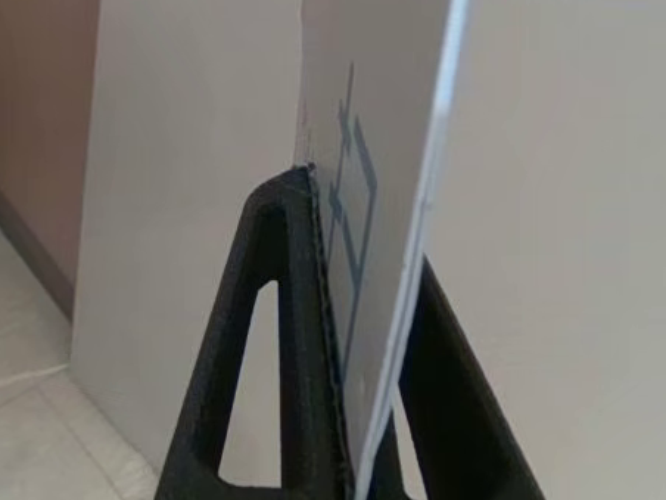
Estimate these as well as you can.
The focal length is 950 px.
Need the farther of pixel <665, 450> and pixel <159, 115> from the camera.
pixel <159, 115>
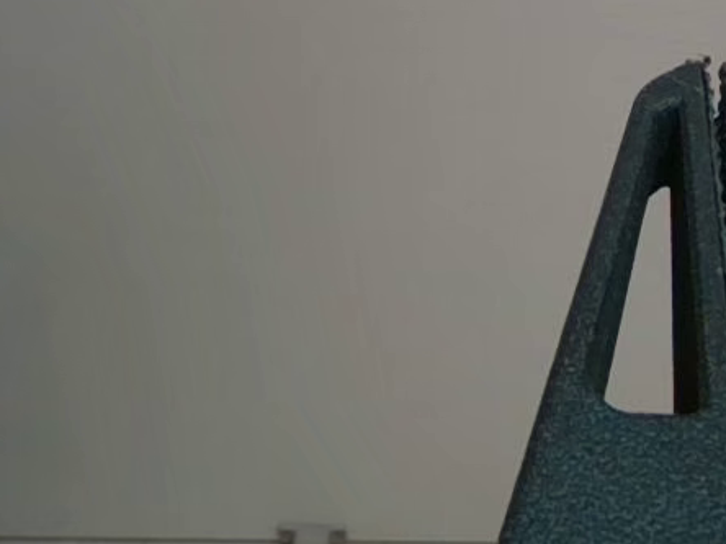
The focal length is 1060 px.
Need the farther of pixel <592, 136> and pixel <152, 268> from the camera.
pixel <152, 268>
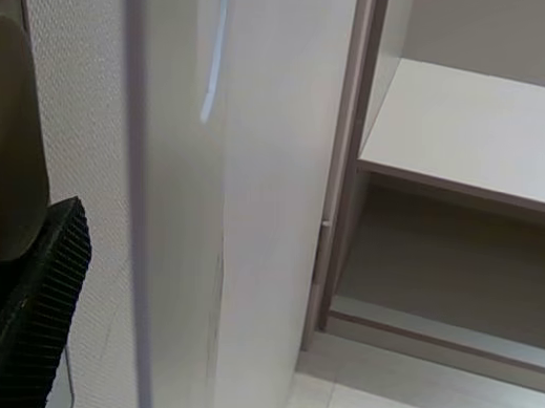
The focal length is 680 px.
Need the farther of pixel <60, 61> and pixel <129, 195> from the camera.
pixel <129, 195>
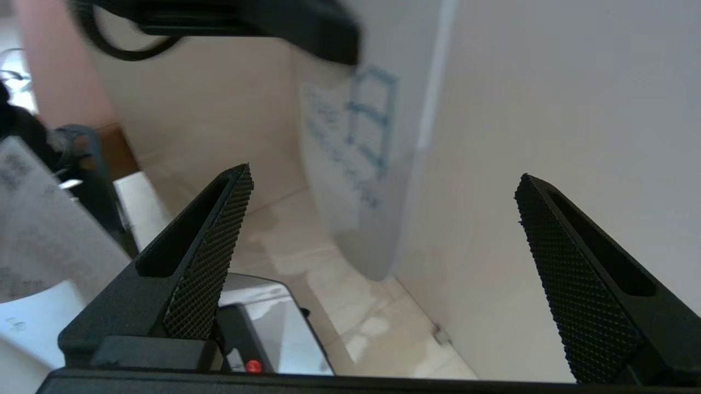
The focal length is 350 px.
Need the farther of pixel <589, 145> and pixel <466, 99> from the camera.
pixel <466, 99>
